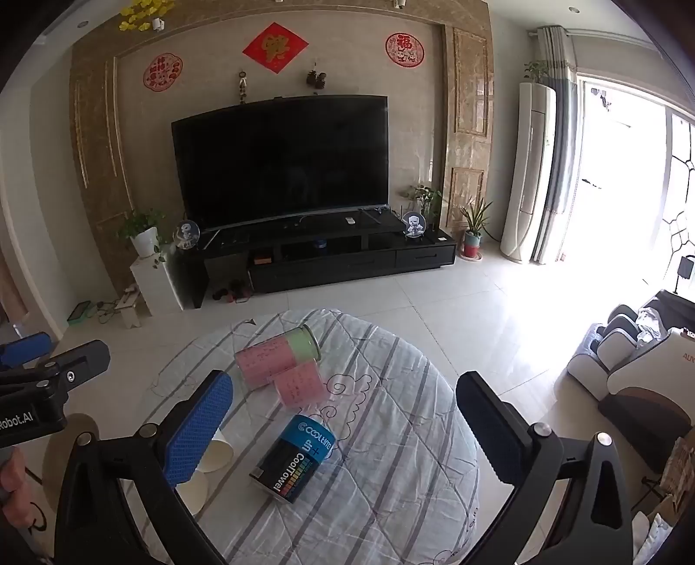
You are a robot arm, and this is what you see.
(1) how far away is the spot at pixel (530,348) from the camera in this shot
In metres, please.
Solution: Roughly 1.346 m.
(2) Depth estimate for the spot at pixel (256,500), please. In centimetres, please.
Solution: Roughly 26.4 cm.
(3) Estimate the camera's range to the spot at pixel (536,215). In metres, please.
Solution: Roughly 1.913 m.
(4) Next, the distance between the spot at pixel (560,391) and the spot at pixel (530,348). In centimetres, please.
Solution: Roughly 35.7 cm.
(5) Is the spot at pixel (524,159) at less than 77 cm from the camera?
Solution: No.
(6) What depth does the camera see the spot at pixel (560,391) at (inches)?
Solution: Roughly 41.9 in.
